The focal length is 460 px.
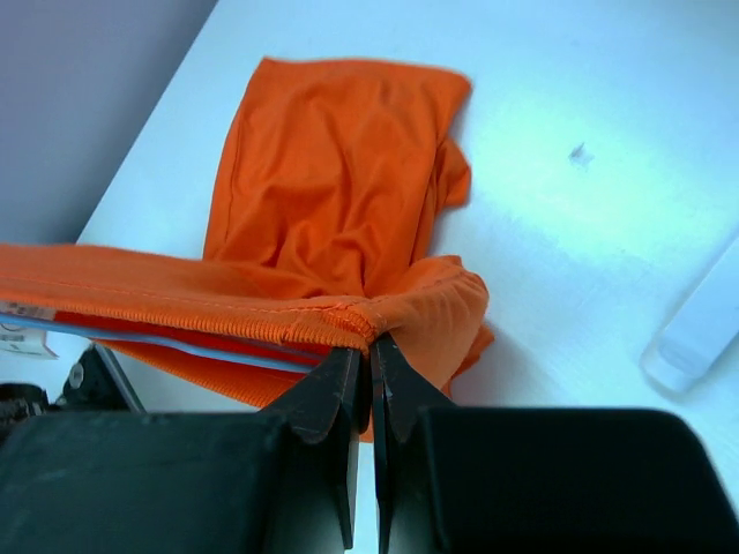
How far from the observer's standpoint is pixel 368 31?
42.9 centimetres

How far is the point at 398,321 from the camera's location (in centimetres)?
13.9

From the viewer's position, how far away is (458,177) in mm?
351

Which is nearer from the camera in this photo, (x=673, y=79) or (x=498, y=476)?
(x=498, y=476)

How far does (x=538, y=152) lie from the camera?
331mm

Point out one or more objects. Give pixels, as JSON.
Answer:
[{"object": "thin blue bar", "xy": [173, 344]}]

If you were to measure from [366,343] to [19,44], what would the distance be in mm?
578

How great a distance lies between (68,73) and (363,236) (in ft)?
1.424

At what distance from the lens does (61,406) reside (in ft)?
1.578

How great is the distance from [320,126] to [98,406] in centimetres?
38.4

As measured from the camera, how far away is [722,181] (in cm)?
27.3

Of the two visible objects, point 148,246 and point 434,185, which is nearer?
point 434,185

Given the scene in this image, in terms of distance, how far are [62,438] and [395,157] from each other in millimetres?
352

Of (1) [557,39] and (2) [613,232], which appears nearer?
(2) [613,232]

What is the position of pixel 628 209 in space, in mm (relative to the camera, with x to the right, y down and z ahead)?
(172, -43, 295)

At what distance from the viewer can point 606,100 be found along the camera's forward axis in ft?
1.029

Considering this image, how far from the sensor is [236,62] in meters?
0.515

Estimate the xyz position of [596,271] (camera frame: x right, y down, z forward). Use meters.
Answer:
(0.152, -0.002, 0.298)
